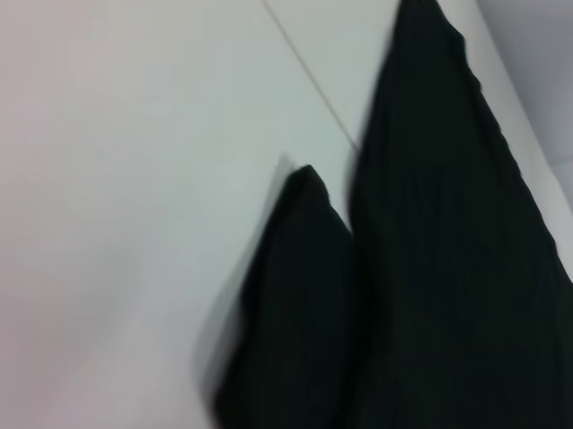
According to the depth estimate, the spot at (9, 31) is 17.7 centimeters from the camera.
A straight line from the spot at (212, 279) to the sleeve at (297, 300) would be 5.4 centimeters long.
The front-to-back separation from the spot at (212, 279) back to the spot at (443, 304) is 18.1 centimeters.
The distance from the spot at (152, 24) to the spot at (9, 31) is 6.8 centimeters.
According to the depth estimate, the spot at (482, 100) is 65.1 centimeters from the camera.
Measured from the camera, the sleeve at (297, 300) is 26.3 centimeters away.
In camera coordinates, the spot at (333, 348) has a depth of 27.7 centimeters.
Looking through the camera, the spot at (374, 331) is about 30.0 centimeters away.
